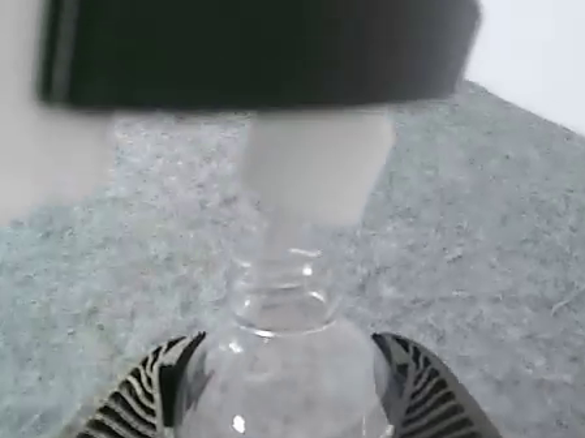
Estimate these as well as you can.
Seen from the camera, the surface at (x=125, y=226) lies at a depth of 32.3 centimeters.
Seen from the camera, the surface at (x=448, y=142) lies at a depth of 40.6 centimeters.
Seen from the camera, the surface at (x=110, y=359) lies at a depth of 26.4 centimeters.
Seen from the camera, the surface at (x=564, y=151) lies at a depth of 41.0 centimeters.
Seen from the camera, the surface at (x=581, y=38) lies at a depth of 41.7 centimeters.
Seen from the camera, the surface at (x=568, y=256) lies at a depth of 33.9 centimeters.
